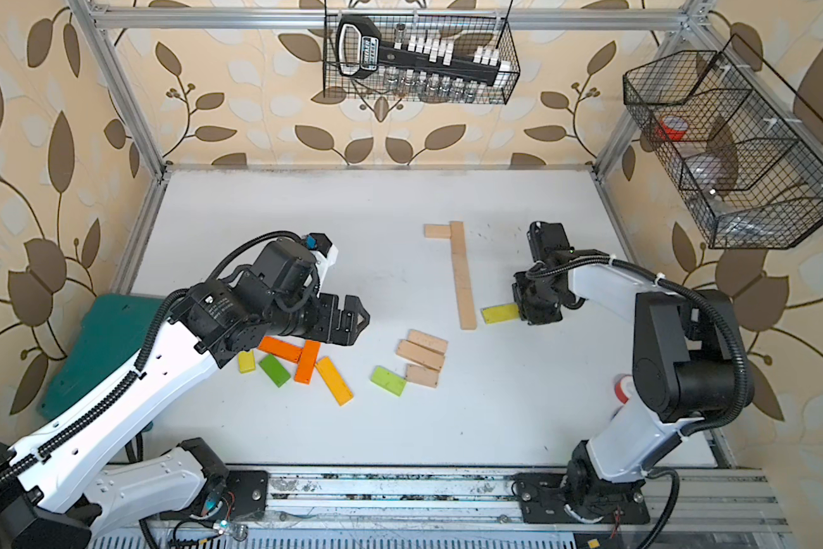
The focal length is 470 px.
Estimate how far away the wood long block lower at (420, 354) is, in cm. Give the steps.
Endpoints: (397, 346), (442, 362)
Real size ≈ 9.2 cm
Apparent size = √((442 − 397)² + (362 − 346)²) = 48 px
Distance from the camera = focal length × real size / apparent size = 470 × 9.2 / 48 = 90.1 cm
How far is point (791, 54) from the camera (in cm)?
73.8
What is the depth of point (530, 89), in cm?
107.2
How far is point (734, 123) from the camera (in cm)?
79.3
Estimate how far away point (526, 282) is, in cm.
88.9
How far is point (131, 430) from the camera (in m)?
0.441
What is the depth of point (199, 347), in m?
0.466
